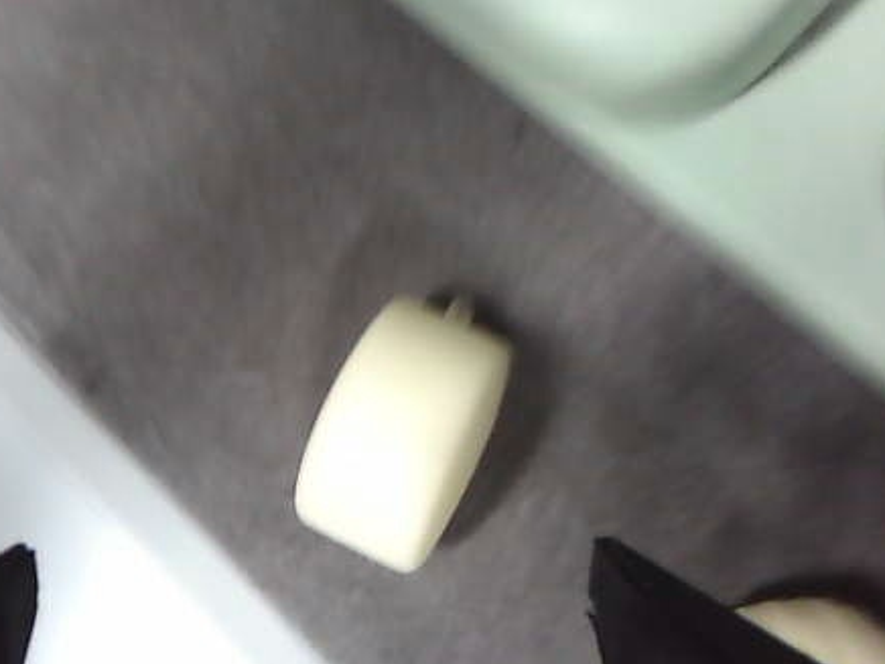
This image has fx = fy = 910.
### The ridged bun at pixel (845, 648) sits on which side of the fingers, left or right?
Right

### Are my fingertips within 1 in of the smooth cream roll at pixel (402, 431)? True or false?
False

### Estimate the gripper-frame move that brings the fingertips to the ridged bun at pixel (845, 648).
Right: 4.3 in / down: 2.1 in / forward: 2.0 in

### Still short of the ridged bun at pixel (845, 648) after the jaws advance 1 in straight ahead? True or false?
True

